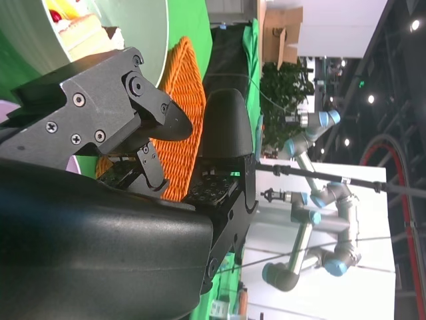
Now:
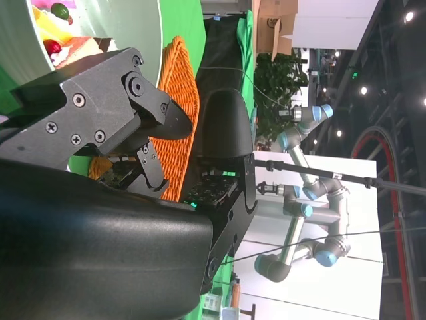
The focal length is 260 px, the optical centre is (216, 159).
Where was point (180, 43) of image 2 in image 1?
[187, 43]
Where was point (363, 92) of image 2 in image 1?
[370, 100]
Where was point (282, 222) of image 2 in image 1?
[290, 230]
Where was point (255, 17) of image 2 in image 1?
[261, 27]
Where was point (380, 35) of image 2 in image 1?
[386, 44]
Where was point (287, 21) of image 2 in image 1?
[292, 30]
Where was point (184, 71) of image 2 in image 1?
[191, 71]
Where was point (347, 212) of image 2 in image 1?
[356, 220]
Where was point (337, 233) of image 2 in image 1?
[347, 241]
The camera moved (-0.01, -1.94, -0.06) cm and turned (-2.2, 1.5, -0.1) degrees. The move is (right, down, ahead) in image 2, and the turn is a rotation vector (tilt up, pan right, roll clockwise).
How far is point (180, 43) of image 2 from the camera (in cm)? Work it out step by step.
Same point in image 1: (187, 43)
Lens distortion: small
With the camera's turn undone = (187, 43) rotated by (2.2, -1.5, 0.1) degrees = (180, 30)
Parallax in y = 30 - 43 = -13 px
Pixels from centre = 30 - 159 = -129 px
Depth = (focal length * move down - pixels from centre * move ahead) / parallax = (260 * (-1.94) - (-129) * (-0.06)) / (-13) = (-504.4 - 7.74) / (-13) = -512.14 / (-13) = 39.4 cm
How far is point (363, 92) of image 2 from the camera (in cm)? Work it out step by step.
Same point in image 1: (370, 100)
Lens distortion: small
With the camera's turn undone = (370, 100) rotated by (2.2, -1.5, 0.1) degrees = (362, 91)
Parallax in x = 362 - 363 = -1 px, too small to triangulate
Depth by eye: about 467.6 cm
